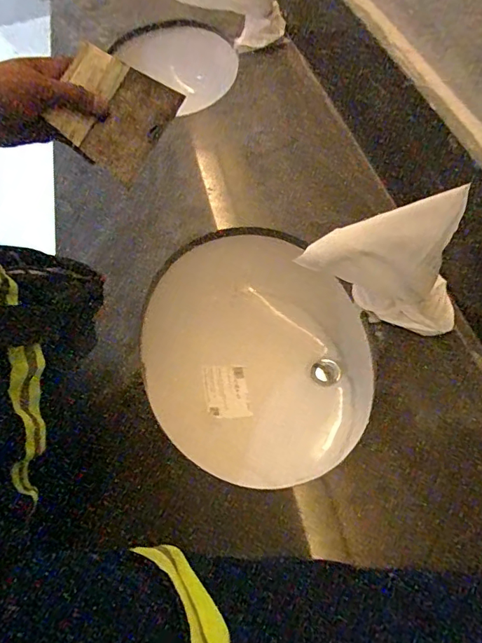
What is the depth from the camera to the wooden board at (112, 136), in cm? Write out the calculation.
Edge pixels: (61, 78), (160, 137)
Physical size parallel to the image plane ≈ 10.7 cm
Size in pixels = √((160 - 61)² + (137 - 78)²) = 115 px
Focal length ≈ 470 px
Distance = focal length × physical size / size in pixels = 470 × 10.7 / 115 = 43.7 cm
